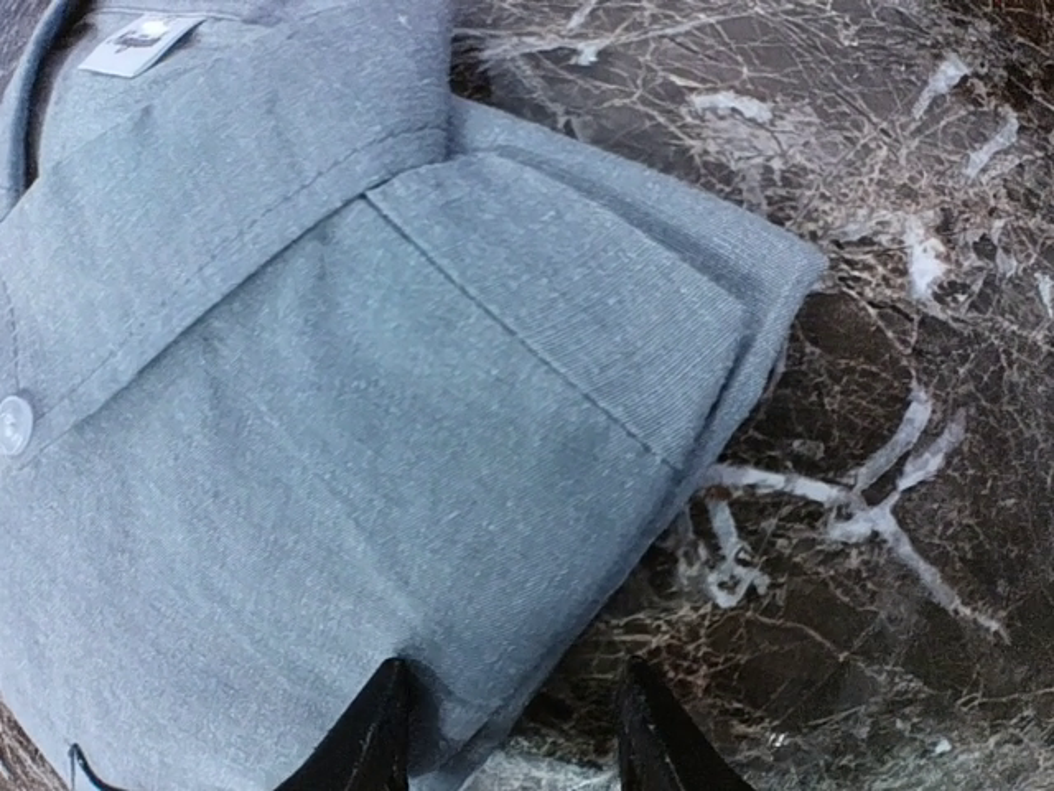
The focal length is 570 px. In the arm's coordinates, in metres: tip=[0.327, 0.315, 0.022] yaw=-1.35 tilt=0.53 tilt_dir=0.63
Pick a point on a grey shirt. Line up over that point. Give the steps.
Grey shirt: pixel (374, 363)
Spot straight below the gripper: (514, 683)
Offset right in the picture ≈ -0.016 m
Offset up in the picture ≈ 0.057 m
Picture right, in the arm's axes = (cos(yaw), sin(yaw)) = (cos(-1.35), sin(-1.35)) = (0.219, -0.976)
Picture up, in the arm's axes = (-sin(yaw), cos(yaw)) = (0.976, 0.219)
Move = offset right · picture right + offset up · picture up = -0.016 · (0.219, -0.976) + 0.057 · (0.976, 0.219) = (0.052, 0.028) m
Goal = tip + move = (0.327, 0.315) + (0.052, 0.028) = (0.379, 0.343) m
Distance to move = √(0.052² + 0.028²) = 0.059 m
Lined up before moving (within 0.02 m)? 0.059 ≥ 0.02, so no
